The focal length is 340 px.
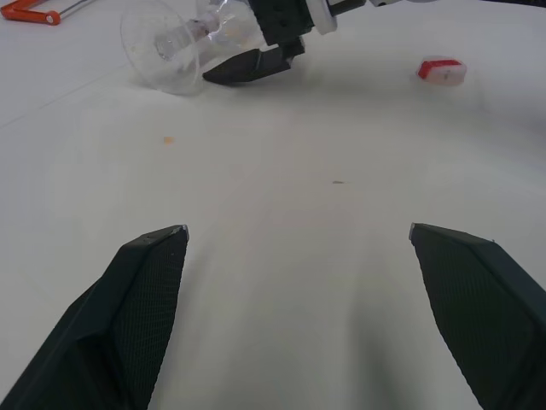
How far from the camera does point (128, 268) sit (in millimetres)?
70

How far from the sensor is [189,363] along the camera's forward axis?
0.119 meters

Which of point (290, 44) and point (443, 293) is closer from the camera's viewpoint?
point (443, 293)

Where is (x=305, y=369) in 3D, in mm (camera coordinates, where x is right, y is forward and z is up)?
(12, 122, -59)

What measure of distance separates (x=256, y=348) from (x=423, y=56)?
0.317 m

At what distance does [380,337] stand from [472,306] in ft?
0.207

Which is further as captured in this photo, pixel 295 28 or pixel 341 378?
pixel 295 28

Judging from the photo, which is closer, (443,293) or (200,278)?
(443,293)

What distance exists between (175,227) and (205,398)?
5.9 centimetres

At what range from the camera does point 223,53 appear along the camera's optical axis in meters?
0.303

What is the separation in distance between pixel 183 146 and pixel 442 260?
0.170 m

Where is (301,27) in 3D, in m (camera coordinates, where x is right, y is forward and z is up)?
(0.020, 0.223, 0.121)

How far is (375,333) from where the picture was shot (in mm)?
130

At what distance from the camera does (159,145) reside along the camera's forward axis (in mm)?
213

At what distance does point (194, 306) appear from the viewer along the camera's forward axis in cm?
13.6

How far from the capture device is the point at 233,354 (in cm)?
12.4

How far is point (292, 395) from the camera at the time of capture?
11.6cm

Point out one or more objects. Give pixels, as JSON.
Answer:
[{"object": "wine glass", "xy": [175, 47]}]
